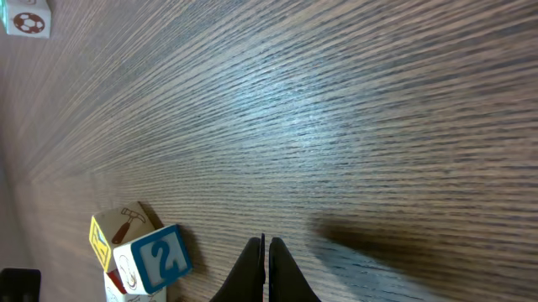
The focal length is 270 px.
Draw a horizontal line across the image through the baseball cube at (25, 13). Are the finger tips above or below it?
Below.
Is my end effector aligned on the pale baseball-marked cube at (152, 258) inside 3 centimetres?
No.
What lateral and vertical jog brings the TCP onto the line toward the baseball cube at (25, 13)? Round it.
21 centimetres to the left / 8 centimetres up.
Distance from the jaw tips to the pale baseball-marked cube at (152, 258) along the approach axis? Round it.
4 centimetres.
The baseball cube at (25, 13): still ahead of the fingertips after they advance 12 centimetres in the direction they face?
Yes.
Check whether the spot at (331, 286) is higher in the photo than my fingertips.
No.
